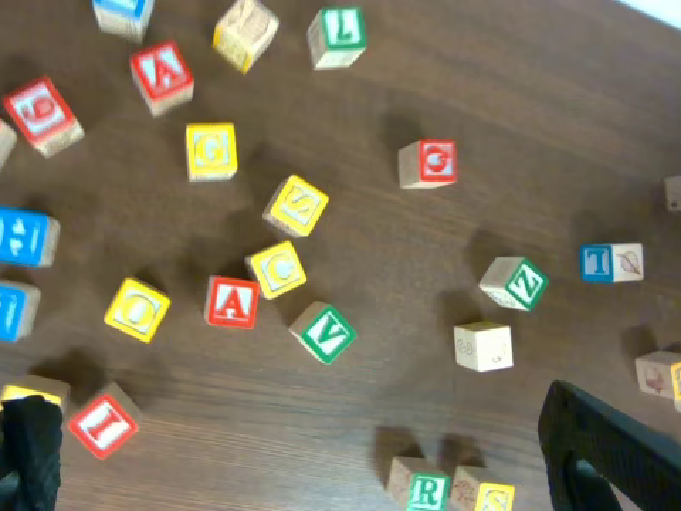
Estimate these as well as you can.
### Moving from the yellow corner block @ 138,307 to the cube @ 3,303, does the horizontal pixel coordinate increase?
no

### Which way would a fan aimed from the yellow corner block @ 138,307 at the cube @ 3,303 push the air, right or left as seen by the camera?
left

